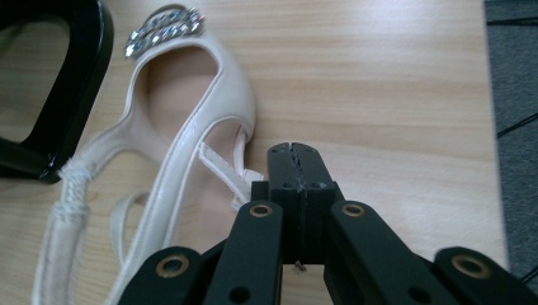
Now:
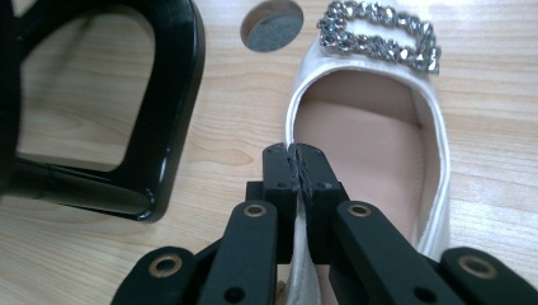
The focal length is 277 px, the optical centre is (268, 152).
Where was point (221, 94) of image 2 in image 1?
[120, 79]
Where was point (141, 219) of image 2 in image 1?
[41, 178]
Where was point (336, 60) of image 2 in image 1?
[183, 39]
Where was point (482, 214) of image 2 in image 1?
hidden
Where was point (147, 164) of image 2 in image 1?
[51, 135]
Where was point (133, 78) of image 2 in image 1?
[52, 71]
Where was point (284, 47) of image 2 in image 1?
hidden
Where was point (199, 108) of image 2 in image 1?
[102, 91]
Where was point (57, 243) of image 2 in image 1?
out of view
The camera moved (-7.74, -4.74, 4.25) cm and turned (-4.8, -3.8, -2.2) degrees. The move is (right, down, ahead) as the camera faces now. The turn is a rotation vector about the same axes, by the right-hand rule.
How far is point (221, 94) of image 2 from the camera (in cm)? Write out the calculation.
In image 1: (120, 79)
Lens distortion: small
Corrected for the turn = (120, 79) rotated by (4.8, 3.8, 2.2) degrees = (143, 51)
Disparity in x = 143 - 221 = -78 px
Pixels from centre = 143 - 268 = -125 px
Depth = (focal length * move right - pixels from centre * move ahead) / disparity = (277 * (-7.74) - (-125) * 4.25) / (-78) = (-2143.98 - (-531.25)) / (-78) = -1612.73 / (-78) = 20.7 cm
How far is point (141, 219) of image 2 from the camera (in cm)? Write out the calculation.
In image 1: (41, 178)
Lens distortion: small
Corrected for the turn = (41, 178) rotated by (4.8, 3.8, 2.2) degrees = (70, 146)
Disparity in y = 146 - 219 = -73 px
Pixels from centre = 146 - 152 = -6 px
Depth = (focal length * move down - pixels from centre * move ahead) / disparity = (277 * (-4.74) - (-6) * 4.25) / (-73) = (-1312.98 - (-25.5)) / (-73) = -1287.48 / (-73) = 17.6 cm
